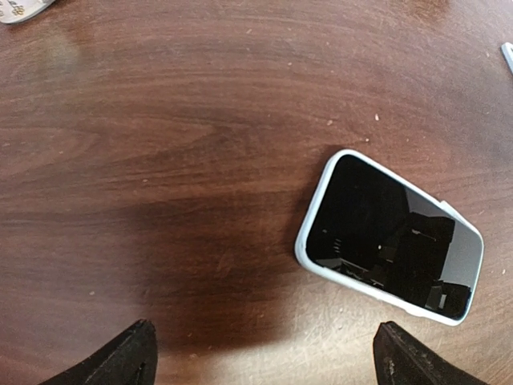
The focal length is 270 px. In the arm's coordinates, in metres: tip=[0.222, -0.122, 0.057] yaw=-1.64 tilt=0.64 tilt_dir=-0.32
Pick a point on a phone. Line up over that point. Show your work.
Phone: pixel (377, 236)
Spot straight below the gripper: (250, 312)
Gap right in the image ~ 0.072 m
Gap up in the image ~ 0.042 m
Image right, in the arm's axes = (cos(yaw), sin(yaw)) = (cos(-1.64), sin(-1.64)) = (-0.069, -0.998)
Image up, in the arm's axes = (-sin(yaw), cos(yaw)) = (0.998, -0.069)
Move = gap right * image right + gap up * image up = 0.072 * (-0.069, -0.998) + 0.042 * (0.998, -0.069) = (0.037, -0.075) m
New position = tip + move = (0.222, -0.122) + (0.037, -0.075) = (0.259, -0.197) m
Length of the move = sqrt(0.037**2 + (-0.075)**2) = 0.084 m
Already lined up (within 0.02 m)? 0.084 >= 0.02, so no
